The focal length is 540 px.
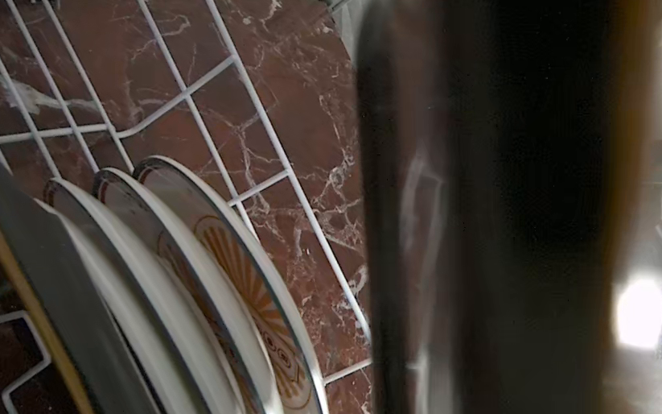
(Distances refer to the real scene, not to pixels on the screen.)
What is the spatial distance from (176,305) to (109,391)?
0.060 meters

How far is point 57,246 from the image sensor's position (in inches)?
7.32

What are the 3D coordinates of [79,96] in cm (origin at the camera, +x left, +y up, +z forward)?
(18.0, 7.7, 45.3)

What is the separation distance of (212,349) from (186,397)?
23 mm

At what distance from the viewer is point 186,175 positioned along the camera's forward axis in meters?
0.288

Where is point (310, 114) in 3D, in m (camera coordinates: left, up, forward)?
(0.017, 0.101, 0.656)

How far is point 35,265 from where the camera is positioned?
6.51 inches

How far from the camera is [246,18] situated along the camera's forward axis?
635mm

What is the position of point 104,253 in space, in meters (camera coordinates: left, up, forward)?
(0.083, -0.016, 0.230)

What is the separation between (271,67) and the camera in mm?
636

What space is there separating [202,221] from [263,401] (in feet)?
0.272

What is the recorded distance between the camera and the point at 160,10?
54.8cm

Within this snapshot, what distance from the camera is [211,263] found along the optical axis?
25.5cm

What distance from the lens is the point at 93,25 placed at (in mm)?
490

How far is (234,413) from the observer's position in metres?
0.229
